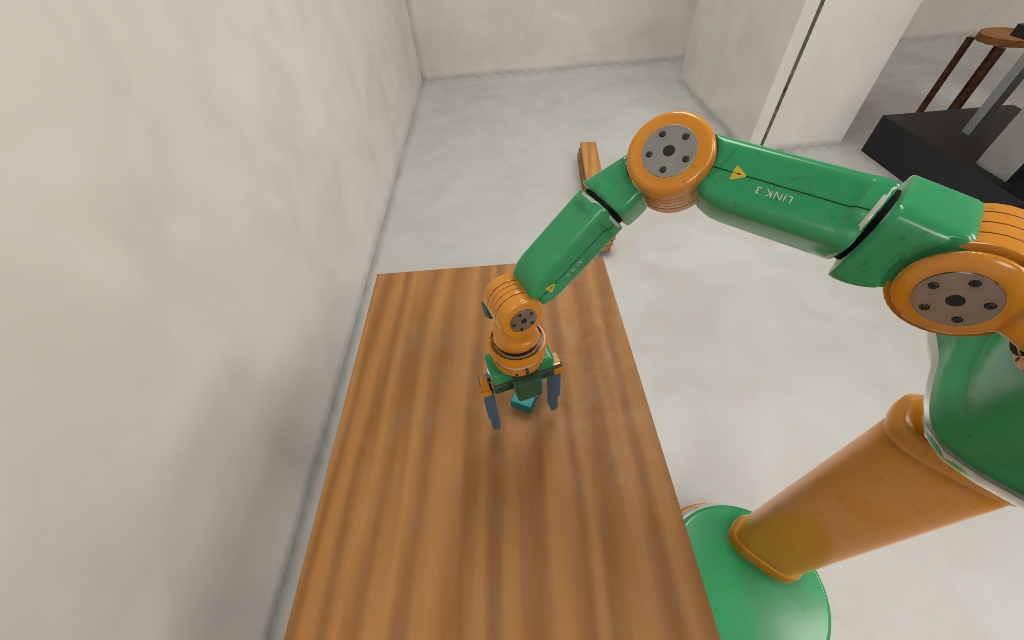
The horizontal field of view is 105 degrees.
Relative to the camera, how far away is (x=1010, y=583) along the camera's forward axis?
1062mm

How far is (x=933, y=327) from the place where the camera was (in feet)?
0.92

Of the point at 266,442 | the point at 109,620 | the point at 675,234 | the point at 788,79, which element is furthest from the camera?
the point at 788,79

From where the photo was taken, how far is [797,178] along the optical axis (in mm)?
298

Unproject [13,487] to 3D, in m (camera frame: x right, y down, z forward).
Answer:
(-0.727, 0.244, 0.574)

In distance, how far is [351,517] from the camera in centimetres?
54.3

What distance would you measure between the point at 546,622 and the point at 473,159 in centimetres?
277.3

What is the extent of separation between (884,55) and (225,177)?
3.31 m

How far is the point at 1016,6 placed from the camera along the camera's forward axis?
3663 mm

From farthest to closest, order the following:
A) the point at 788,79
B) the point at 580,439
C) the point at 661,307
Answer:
the point at 788,79, the point at 661,307, the point at 580,439

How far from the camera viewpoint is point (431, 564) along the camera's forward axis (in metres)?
0.50

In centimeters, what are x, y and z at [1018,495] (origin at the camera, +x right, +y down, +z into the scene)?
(37.2, 12.9, 28.9)

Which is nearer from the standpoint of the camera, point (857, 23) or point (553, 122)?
point (857, 23)

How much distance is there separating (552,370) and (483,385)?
0.297ft

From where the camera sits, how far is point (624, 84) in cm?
351.9

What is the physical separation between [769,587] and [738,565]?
71mm

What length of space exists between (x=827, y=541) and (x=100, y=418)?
1341 millimetres

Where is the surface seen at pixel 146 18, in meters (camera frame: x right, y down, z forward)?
(-0.792, -0.654, 0.853)

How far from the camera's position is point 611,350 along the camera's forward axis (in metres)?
0.70

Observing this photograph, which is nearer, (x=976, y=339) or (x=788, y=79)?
(x=976, y=339)

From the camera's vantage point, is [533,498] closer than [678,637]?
No

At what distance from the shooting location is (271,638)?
3.537ft

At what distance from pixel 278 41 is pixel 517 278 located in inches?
61.29
